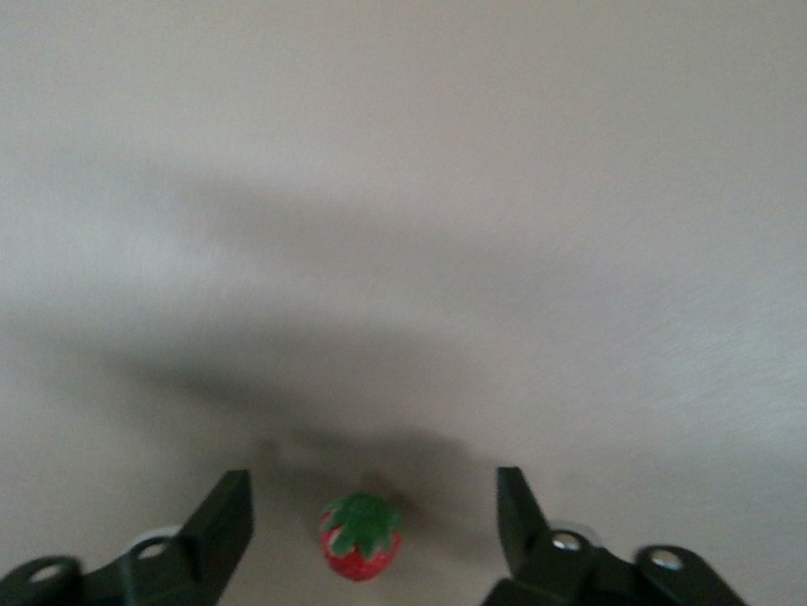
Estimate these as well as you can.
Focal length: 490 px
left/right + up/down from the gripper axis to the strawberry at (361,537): left 6 mm; down 26 mm
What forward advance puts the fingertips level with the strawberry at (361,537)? 10 mm
